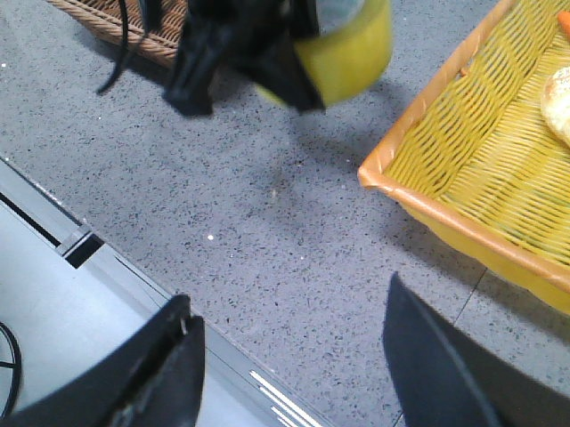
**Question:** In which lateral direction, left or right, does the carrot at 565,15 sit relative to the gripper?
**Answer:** Right

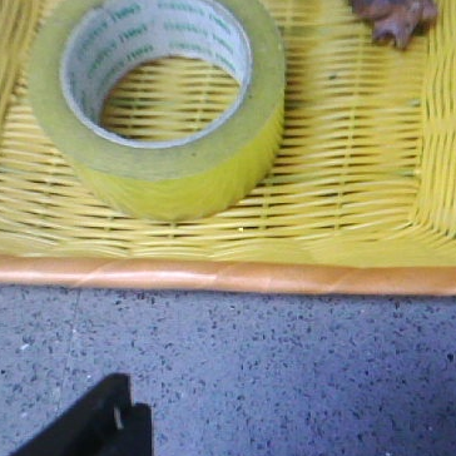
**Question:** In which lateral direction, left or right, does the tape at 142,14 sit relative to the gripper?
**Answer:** Left

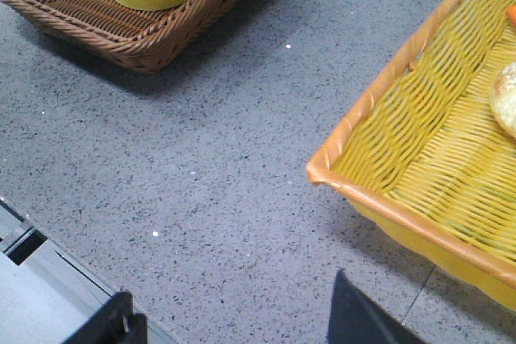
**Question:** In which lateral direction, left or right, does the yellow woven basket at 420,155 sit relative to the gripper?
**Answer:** Right

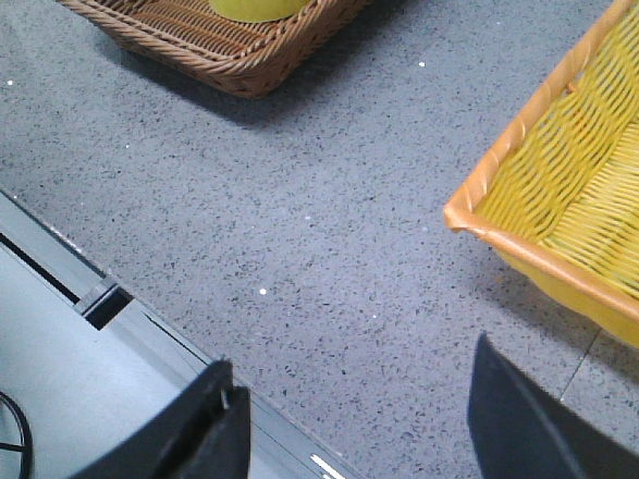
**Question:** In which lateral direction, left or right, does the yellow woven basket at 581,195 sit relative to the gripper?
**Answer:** Right

